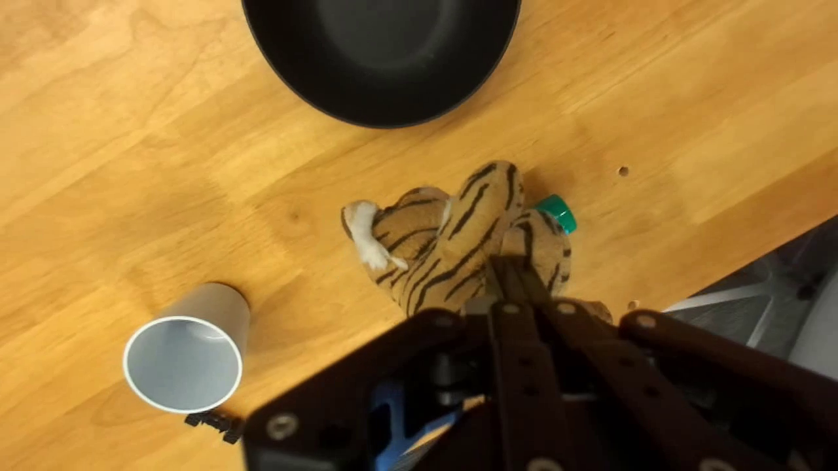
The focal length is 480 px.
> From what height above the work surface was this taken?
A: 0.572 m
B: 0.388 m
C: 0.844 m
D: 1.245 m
B
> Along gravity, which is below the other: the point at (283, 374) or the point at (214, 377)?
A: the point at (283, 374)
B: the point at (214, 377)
A
